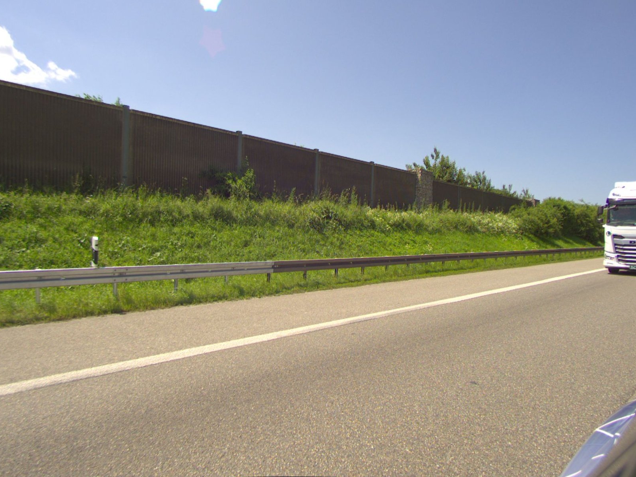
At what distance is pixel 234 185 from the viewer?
15.9 meters

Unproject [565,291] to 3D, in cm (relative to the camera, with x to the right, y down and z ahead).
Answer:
(664, 138, 1114)

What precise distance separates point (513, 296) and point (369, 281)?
398 centimetres

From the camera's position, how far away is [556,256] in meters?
26.6

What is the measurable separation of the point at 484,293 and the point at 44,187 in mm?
12953

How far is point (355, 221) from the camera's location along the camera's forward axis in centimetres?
1981

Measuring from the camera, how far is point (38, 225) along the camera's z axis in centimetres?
1012

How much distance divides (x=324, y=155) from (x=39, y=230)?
14362 mm

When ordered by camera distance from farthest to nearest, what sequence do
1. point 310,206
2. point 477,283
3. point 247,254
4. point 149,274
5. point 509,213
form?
point 509,213 > point 310,206 > point 247,254 > point 477,283 > point 149,274

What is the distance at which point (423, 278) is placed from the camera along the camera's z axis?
13949 millimetres

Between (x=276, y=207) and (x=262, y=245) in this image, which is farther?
(x=276, y=207)

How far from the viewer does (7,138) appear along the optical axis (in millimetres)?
11412

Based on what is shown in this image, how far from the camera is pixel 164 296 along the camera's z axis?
8.14 metres

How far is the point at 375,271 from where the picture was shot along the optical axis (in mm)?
13419

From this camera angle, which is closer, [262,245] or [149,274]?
[149,274]

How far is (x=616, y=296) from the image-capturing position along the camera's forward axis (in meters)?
10.6

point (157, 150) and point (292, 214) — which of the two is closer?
point (157, 150)

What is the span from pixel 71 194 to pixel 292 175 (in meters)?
10.4

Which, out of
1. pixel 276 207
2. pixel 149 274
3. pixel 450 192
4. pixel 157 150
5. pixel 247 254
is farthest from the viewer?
pixel 450 192

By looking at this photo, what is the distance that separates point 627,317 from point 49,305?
10.6m

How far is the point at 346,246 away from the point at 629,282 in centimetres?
979

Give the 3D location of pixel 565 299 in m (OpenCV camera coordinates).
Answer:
(5.84, 1.40, 9.78)

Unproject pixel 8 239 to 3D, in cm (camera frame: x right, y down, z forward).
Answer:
(-773, 1, 936)
